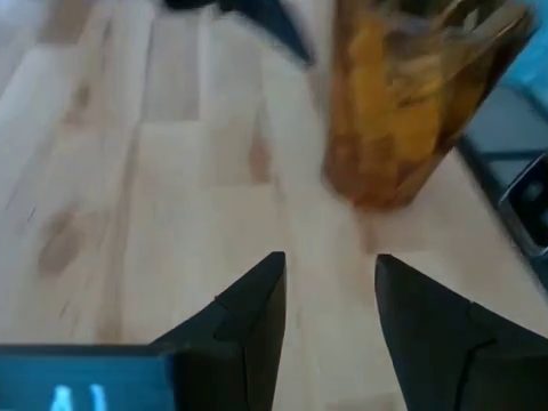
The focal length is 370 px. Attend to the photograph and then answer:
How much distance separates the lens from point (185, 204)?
0.221 m

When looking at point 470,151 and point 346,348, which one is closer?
point 346,348

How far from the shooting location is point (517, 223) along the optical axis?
20.6cm

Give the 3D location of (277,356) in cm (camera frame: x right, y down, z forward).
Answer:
(0.1, 3.7, 8.9)

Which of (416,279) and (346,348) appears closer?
(416,279)

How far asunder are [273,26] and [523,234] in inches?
7.36

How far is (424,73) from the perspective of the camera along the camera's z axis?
0.149m

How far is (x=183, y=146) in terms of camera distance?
0.253 m

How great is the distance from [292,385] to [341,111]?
0.134 meters

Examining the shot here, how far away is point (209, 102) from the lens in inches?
11.32

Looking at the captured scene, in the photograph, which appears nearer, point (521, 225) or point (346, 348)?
point (346, 348)

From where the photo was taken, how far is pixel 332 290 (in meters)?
0.190

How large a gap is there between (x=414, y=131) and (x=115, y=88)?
0.228m

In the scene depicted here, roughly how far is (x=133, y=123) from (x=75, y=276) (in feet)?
0.393

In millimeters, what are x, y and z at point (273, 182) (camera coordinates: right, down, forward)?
(0, -15, 237)

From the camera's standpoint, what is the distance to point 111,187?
0.226 meters

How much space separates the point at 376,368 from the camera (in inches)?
6.52

